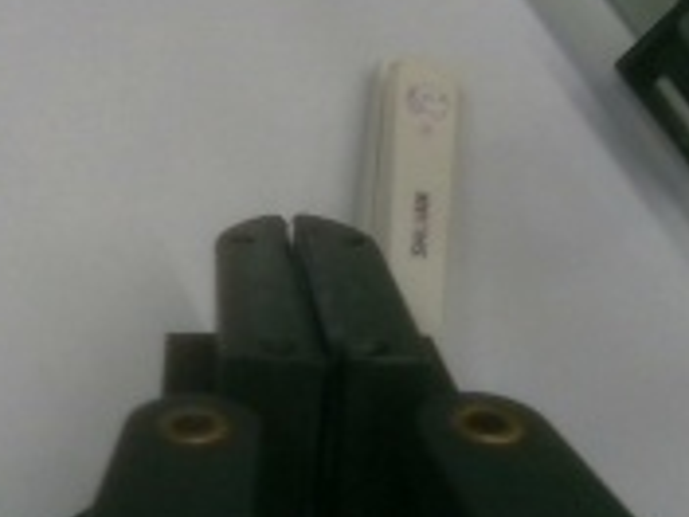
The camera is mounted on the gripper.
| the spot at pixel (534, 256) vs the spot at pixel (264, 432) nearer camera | the spot at pixel (264, 432) |
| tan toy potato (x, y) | no tan toy potato in this image |
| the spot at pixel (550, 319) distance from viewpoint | 14.5 centimeters |
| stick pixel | (413, 158) |
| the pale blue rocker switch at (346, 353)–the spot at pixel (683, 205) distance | not in this picture |
